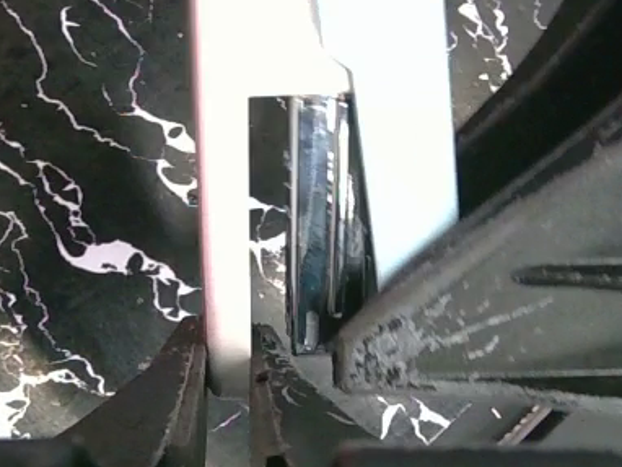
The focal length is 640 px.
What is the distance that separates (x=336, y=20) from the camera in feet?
0.340

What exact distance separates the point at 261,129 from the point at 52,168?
0.314 feet

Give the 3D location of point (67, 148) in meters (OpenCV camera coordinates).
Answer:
(-0.106, -0.037, 0.269)

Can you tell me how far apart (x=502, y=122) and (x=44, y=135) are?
0.200 meters

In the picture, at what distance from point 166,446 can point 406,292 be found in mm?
51

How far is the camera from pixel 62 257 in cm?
26.8

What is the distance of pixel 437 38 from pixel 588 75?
0.167ft

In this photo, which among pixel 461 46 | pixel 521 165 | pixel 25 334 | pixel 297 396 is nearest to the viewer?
pixel 297 396

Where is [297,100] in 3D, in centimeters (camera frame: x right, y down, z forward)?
(-0.3, -2.4, 11.5)

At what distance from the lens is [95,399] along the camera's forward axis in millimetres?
272

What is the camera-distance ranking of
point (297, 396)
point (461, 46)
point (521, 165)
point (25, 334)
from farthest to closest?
point (461, 46)
point (25, 334)
point (521, 165)
point (297, 396)

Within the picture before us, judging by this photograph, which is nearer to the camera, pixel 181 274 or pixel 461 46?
pixel 181 274

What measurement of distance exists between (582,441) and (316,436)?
0.320 meters

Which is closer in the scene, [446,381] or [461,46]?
[446,381]

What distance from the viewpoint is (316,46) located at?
0.346 feet

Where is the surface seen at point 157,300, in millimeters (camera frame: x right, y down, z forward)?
(-70, 30, 281)

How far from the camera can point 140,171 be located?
0.279 m

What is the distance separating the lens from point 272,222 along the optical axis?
0.299 meters

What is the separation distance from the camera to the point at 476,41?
13.15 inches

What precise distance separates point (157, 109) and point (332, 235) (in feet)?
0.604

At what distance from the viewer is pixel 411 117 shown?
109mm

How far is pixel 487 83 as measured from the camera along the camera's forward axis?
1.100 feet

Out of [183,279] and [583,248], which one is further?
[183,279]
